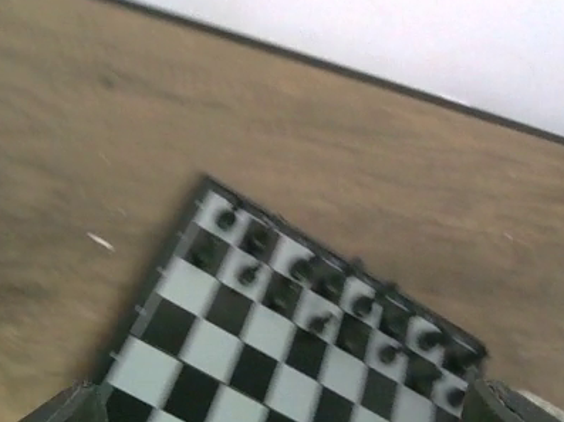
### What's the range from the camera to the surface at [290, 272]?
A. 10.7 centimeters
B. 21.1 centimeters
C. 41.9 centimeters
C. 41.9 centimeters

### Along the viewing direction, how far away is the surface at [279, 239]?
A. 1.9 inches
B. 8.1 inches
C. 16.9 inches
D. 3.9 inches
C. 16.9 inches

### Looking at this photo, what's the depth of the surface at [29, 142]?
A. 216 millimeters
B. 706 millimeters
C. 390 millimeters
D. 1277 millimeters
C. 390 millimeters

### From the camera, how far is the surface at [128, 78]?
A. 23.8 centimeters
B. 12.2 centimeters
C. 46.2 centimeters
C. 46.2 centimeters

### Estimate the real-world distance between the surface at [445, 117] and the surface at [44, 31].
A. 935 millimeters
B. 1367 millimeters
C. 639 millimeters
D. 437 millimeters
D. 437 millimeters

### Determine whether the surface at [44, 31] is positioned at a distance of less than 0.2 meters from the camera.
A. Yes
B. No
B. No

